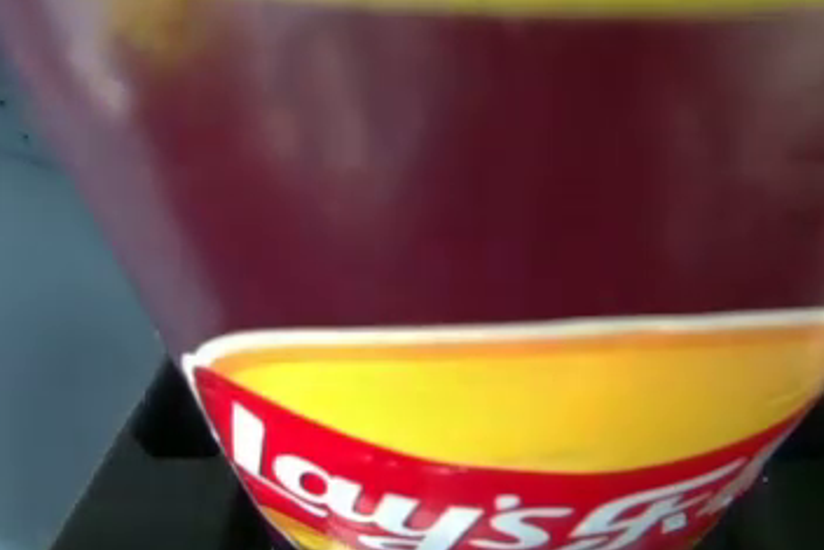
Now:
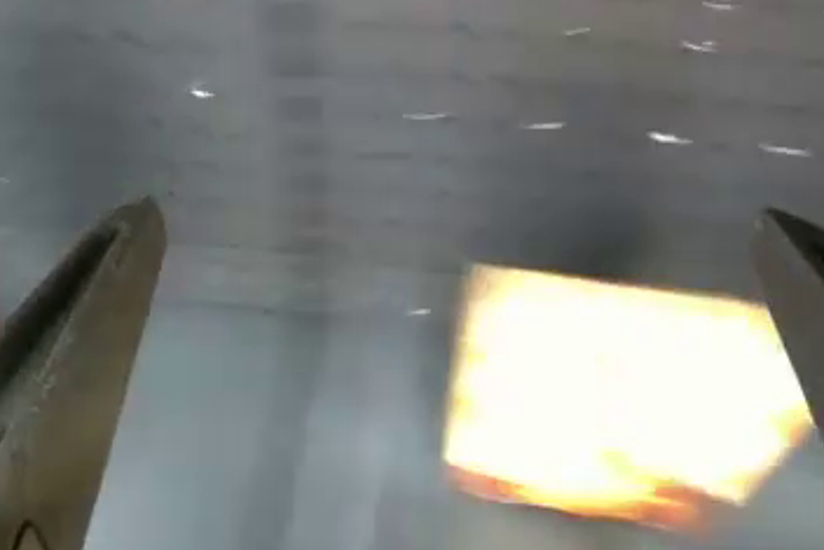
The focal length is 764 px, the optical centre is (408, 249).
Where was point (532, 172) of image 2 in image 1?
out of view
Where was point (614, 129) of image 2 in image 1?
out of view
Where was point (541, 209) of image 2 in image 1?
out of view
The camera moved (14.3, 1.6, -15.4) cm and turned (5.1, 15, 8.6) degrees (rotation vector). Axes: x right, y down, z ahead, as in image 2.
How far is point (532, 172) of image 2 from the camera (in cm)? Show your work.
In image 1: out of view, so can't triangulate
Depth ≈ 40.8 cm
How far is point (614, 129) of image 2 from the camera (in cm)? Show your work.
In image 1: out of view, so can't triangulate
Depth ≈ 38.9 cm
